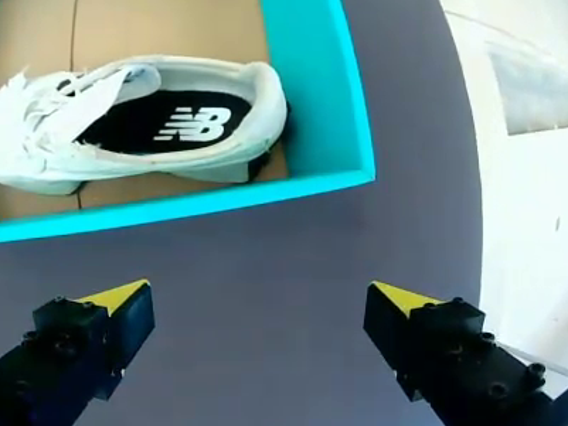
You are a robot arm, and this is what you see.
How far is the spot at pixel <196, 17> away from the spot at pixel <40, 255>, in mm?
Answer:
About 297 millimetres.
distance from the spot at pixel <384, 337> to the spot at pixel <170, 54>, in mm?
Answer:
About 288 millimetres.
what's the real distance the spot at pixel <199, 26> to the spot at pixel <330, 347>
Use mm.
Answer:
About 388 millimetres.
